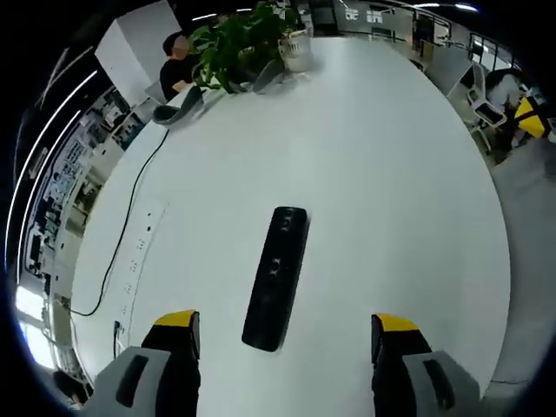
How far should the jaws open to grab the long black remote control? (Unit: centimetres) Answer in a sentence.

I'd put it at 4.1 centimeters.

